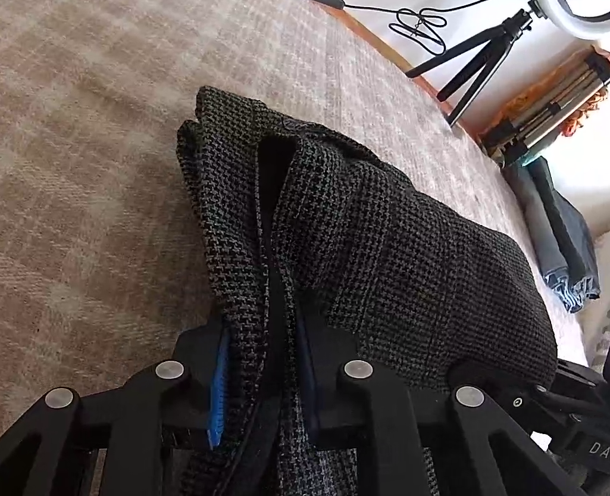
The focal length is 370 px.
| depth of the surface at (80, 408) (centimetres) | 6.4 |
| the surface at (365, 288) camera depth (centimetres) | 12.6 |
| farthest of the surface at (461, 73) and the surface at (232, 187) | surface at (461, 73) |
